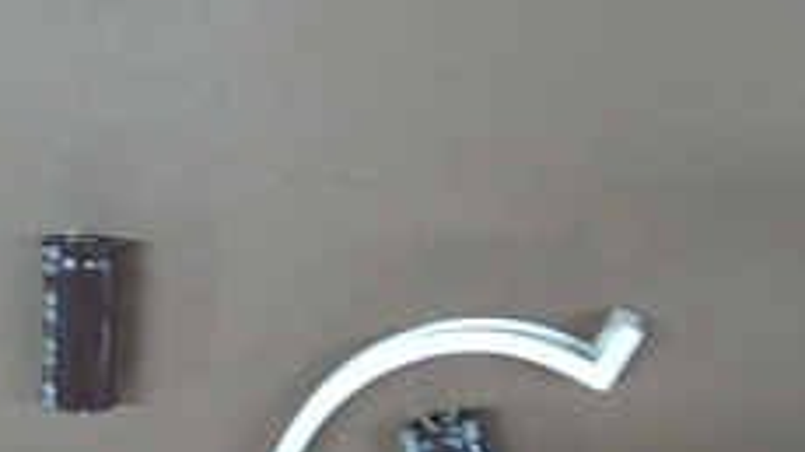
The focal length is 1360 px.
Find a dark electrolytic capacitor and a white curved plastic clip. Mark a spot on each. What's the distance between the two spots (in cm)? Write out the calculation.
Dark electrolytic capacitor: at (78, 264), depth: about 47.8 cm
White curved plastic clip: at (593, 362), depth: about 47.7 cm
Difference across the image: about 18.4 cm
Depth difference = 47.8 - 47.7 = 0.1 cm
Total distance = sqrt(difference across the image^2 + depth difference^2) = sqrt(18.4^2 + 0.1^2) = 18.4 cm
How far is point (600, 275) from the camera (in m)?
0.49
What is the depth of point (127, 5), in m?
0.48
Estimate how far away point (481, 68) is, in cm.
48.0
